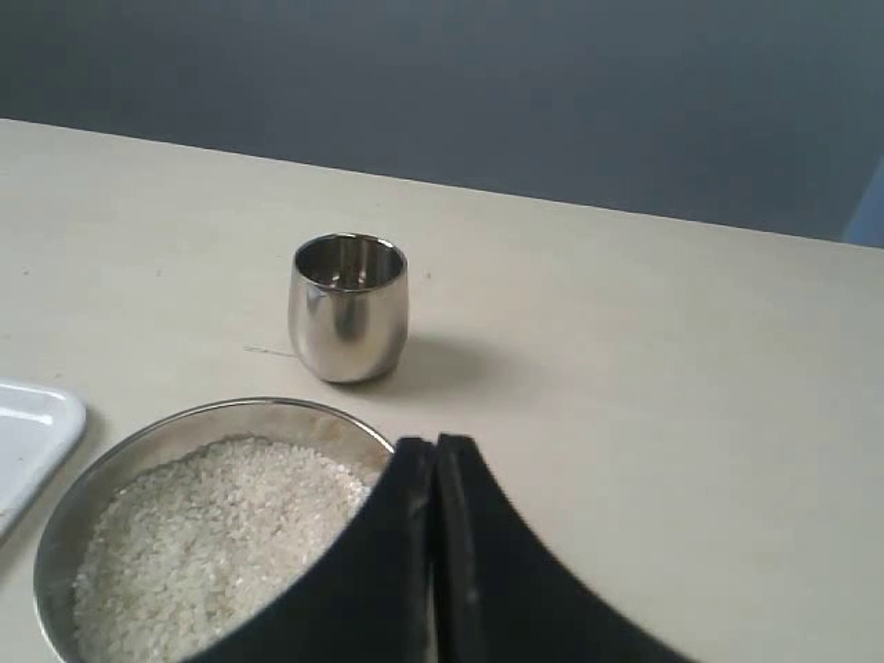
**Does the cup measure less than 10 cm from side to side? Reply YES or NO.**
YES.

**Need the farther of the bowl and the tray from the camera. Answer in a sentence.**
The tray is the more distant one.

